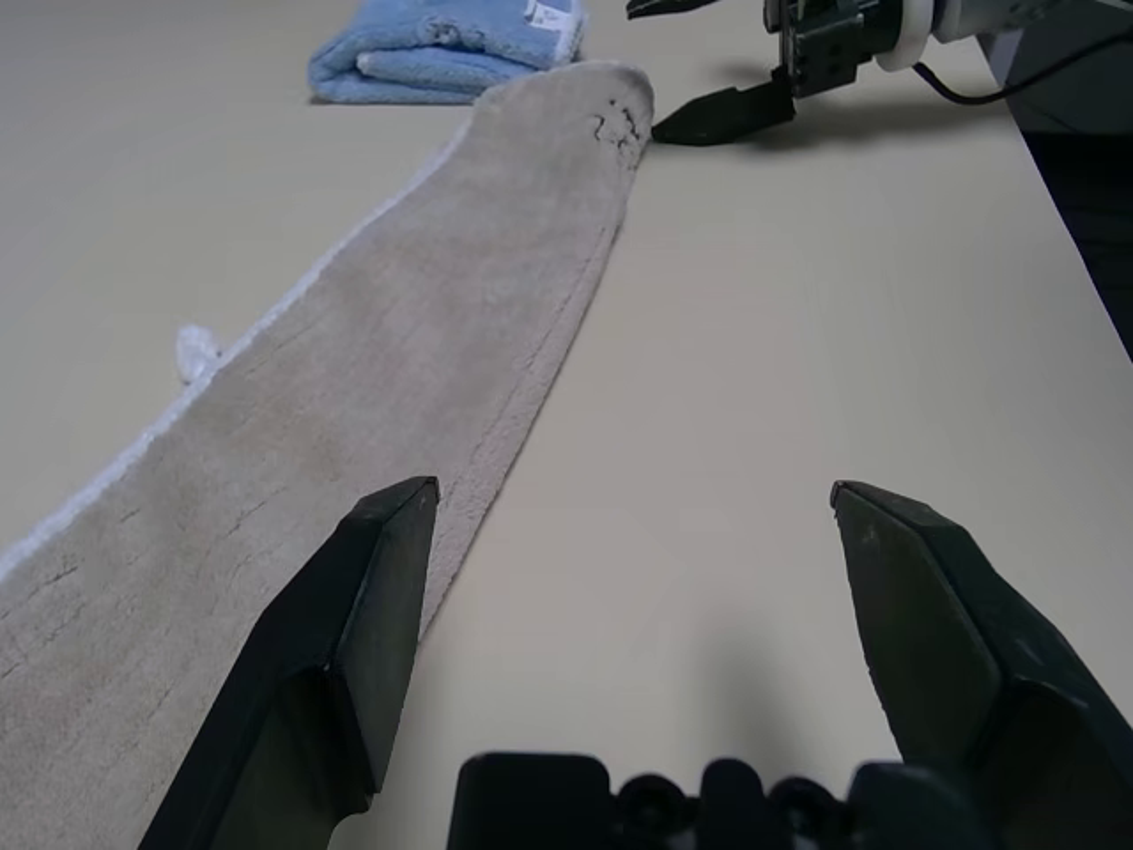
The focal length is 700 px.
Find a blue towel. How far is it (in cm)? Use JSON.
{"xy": [445, 46], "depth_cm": 46.5}
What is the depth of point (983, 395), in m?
0.238
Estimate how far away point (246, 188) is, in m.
0.382
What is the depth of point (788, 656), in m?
0.176
